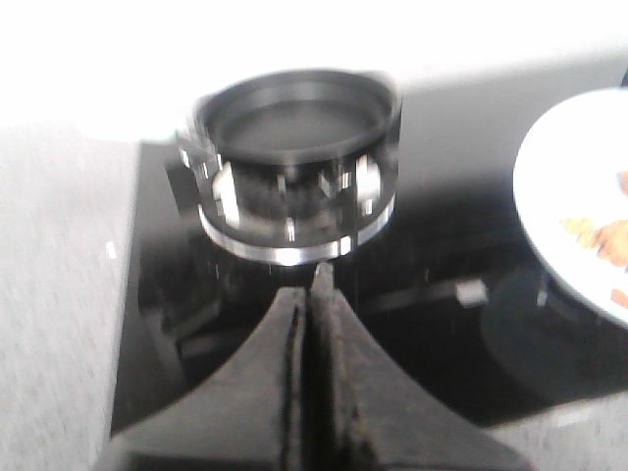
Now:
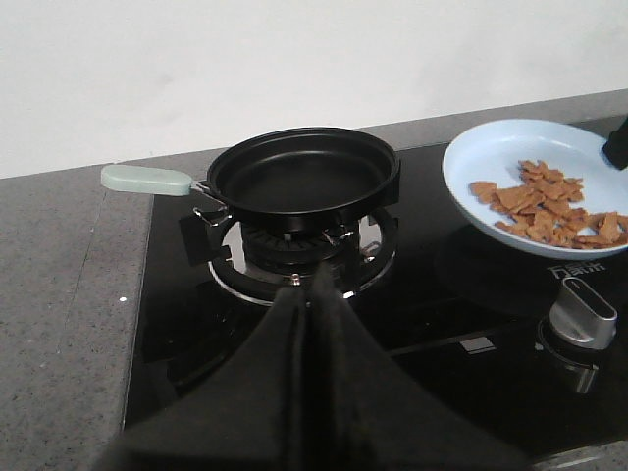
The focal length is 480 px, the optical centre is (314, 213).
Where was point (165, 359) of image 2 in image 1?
[157, 312]
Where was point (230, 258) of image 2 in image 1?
[221, 206]
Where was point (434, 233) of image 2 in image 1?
[436, 177]
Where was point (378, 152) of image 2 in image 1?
[378, 90]
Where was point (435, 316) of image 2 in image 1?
[436, 265]
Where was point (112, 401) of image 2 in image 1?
[104, 356]
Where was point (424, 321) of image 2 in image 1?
[425, 270]
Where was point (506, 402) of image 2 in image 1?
[509, 353]
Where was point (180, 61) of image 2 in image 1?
out of view
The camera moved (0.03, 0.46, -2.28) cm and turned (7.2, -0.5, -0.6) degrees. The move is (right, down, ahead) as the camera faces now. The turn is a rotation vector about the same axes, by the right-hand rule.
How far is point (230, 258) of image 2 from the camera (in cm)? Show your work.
Match in image 1: (221, 206)
Lens distortion: small
Corrected for the turn = (221, 206) rotated by (-7.2, 0.5, 0.6) degrees = (225, 266)
Parallax in y = 266 - 258 = 8 px, too small to triangulate
Estimated depth ~ 43.2 cm
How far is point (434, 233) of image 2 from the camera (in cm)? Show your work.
Match in image 1: (436, 177)
Lens distortion: small
Corrected for the turn = (436, 177) rotated by (-7.2, 0.5, 0.6) degrees = (440, 239)
Parallax in x = 440 - 434 = 6 px, too small to triangulate
Estimated depth ~ 46.7 cm
